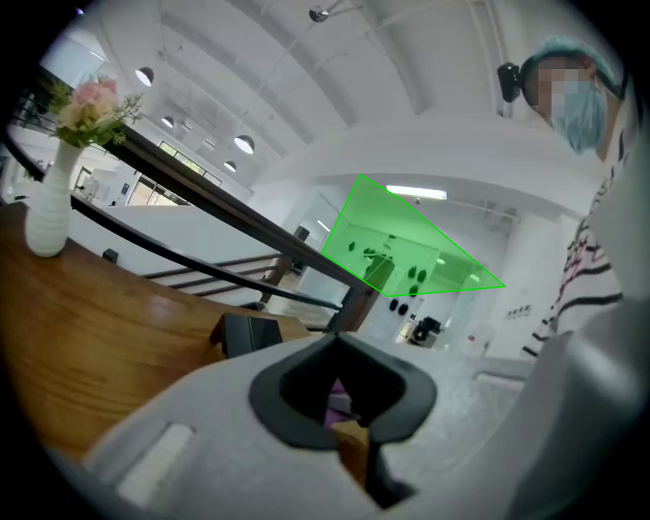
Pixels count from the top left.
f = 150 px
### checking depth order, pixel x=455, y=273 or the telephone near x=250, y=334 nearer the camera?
The telephone near x=250, y=334

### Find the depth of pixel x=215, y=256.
~1.71 meters

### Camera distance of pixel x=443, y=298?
~3.60 meters

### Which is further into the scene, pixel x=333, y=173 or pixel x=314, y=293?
Pixel x=314, y=293

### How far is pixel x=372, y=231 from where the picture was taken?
~4.35 meters

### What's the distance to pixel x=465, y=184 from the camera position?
~1.13 meters

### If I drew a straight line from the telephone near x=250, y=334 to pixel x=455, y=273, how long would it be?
~4.91 meters

